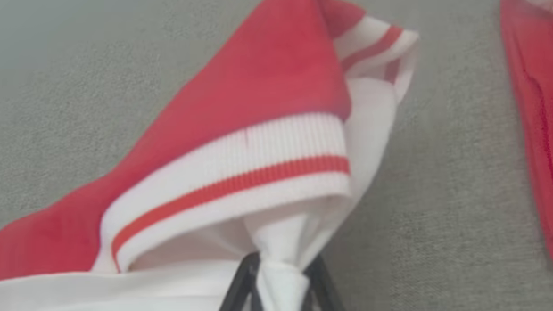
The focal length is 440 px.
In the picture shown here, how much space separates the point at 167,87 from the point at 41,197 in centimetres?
9.8

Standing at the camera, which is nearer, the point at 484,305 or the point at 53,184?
the point at 484,305

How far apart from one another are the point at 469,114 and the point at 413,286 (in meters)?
0.069

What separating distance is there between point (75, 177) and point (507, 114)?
8.62 inches

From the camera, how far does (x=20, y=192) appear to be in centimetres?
27.1

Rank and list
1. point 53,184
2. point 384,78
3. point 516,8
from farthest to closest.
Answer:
point 53,184
point 516,8
point 384,78

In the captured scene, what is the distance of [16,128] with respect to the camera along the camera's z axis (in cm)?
32.2

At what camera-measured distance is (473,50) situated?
0.596 feet

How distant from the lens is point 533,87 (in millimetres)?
153

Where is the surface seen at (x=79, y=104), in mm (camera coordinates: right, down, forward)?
(-133, -34, 298)

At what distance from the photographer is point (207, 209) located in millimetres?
89

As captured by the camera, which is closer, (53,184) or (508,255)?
(508,255)

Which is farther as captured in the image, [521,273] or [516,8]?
[516,8]

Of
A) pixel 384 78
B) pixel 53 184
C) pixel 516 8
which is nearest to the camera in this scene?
pixel 384 78

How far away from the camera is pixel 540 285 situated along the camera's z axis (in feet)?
0.409

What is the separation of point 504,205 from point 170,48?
224mm

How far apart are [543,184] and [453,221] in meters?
0.029

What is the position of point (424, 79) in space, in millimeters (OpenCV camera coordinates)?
(60, -31, 183)

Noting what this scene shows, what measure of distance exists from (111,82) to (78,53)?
0.250 ft

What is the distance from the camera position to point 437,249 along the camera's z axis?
14.2 centimetres

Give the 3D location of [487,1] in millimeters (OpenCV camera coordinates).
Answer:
(91, -67, 195)

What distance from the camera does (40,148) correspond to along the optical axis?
0.289m

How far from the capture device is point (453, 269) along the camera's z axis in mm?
136
